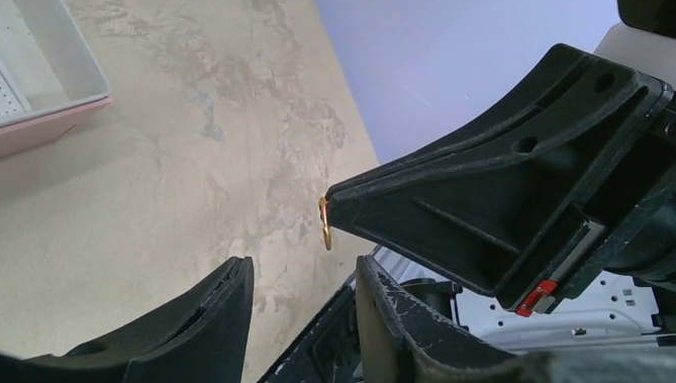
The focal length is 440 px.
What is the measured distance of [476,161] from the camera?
16.5 centimetres

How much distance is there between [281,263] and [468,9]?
469mm

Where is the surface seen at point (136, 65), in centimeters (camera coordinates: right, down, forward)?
(-19.0, -11.9, 40.3)

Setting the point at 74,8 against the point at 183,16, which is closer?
the point at 74,8

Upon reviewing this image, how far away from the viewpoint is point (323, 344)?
51.1 cm

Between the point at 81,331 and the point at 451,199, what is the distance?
11.09 inches

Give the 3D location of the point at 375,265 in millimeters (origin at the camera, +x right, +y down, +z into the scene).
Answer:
(11, 22, 130)

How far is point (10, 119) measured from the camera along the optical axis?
227 millimetres

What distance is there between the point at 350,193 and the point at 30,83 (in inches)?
9.54

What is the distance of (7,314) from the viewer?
0.27 m

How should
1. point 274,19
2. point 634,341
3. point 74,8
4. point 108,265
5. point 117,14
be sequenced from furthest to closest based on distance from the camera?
point 274,19 > point 634,341 > point 117,14 > point 74,8 > point 108,265

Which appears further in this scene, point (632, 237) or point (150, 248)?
point (150, 248)

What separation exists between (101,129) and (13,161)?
0.243 feet

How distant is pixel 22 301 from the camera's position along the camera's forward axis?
0.28m

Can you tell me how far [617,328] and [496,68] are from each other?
15.70 inches

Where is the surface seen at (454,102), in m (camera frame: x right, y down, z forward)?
(0.188, -0.144, 0.709)

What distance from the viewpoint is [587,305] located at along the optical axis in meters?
0.45

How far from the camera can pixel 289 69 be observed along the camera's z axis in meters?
0.62

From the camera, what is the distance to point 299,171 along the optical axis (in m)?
0.58

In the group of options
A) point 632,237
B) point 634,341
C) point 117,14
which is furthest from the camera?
point 634,341

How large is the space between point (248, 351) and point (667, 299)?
1.386 feet

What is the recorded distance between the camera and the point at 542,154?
159 millimetres

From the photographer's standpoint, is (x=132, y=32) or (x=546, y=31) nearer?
(x=132, y=32)
